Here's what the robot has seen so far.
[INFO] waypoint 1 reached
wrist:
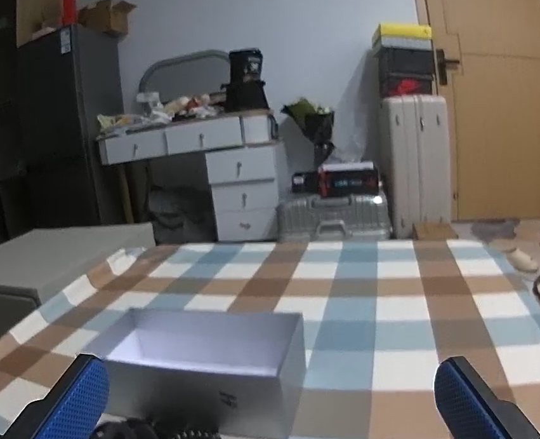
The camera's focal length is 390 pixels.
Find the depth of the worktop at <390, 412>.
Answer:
0.28 metres
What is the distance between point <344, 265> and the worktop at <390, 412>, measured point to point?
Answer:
0.34 metres
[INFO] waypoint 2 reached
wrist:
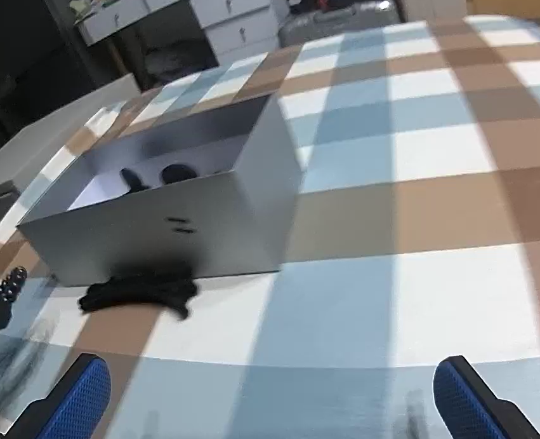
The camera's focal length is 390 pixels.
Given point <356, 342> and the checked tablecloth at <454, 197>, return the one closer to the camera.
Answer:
point <356, 342>
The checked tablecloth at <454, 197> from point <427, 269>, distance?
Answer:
0.06 metres
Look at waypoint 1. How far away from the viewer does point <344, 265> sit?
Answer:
0.61 metres
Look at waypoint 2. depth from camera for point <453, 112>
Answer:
0.28 metres
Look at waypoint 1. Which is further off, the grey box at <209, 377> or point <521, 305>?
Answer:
point <521, 305>
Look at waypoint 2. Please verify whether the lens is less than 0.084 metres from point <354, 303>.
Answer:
no
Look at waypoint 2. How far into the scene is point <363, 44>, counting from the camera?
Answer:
0.49 metres
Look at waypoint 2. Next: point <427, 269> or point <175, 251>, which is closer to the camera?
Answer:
point <427, 269>
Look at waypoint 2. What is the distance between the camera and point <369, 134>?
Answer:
0.29 metres
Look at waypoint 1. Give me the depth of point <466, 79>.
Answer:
1.99 metres
